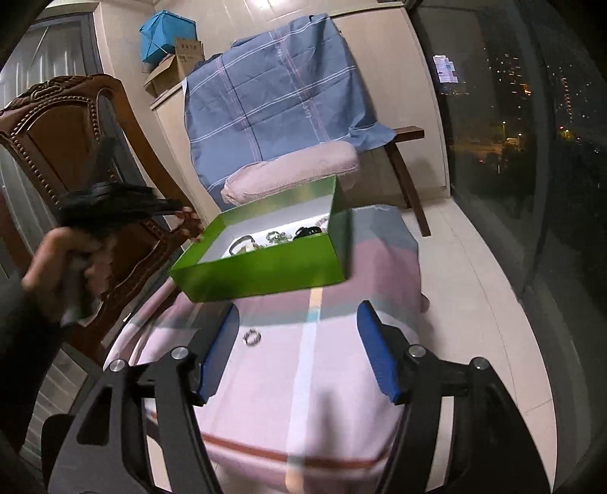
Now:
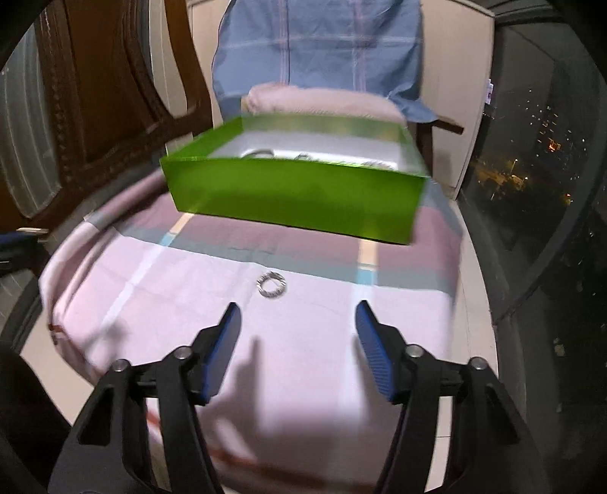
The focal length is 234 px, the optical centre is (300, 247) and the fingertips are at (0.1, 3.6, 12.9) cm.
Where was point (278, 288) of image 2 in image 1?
[255, 338]
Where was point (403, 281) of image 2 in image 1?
[338, 311]
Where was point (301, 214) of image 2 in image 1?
[271, 284]
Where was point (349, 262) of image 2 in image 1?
[303, 308]
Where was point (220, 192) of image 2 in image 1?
[216, 283]
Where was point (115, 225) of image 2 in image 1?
[151, 322]
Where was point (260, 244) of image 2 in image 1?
[246, 312]
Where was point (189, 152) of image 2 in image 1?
[187, 259]
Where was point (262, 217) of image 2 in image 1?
[247, 293]
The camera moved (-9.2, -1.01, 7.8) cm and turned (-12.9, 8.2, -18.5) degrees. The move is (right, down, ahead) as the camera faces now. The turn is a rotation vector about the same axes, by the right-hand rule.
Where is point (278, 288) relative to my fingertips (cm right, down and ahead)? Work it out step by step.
In image 1: (255, 338)
Lens distortion: too large to triangulate
Depth by eye ≈ 18.0 cm
Right of the camera = (x − centre x) × depth / focal length = (278 − 300) × 18.0 / 234 = -1.7 cm
Down from the camera = (y − centre y) × depth / focal length = (288 − 247) × 18.0 / 234 = 3.2 cm
Offset = (right, down, depth) − fingertips = (-1.7, 3.2, 18.0) − (0.1, 3.6, 12.9) = (-1.8, -0.4, 5.1) cm
Between the fingers? no
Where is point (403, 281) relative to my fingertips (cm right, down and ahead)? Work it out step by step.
In image 1: (338, 311)
Lens distortion: small
Without the rotation = (338, 311) rotated by (12.9, -8.2, 18.5) degrees = (291, 260)
Parallax in x = 291 − 403 = -112 px
Pixels from centre = 291 − 300 = -9 px
Depth = (focal length × move right − pixels from centre × move ahead) / parallax = (234 × (-9.2) − (-9) × 7.8) / (-112) = (-2152.8 − (-70.2)) / (-112) = -2082.6 / (-112) = 18.6 cm
Right of the camera ≈ 8.8 cm
Down from the camera ≈ 2.9 cm
Offset = (right, down, depth) − fingertips = (8.8, 2.9, 18.6) − (0.1, 3.6, 12.9) = (8.7, -0.7, 5.7) cm
Between the fingers? no
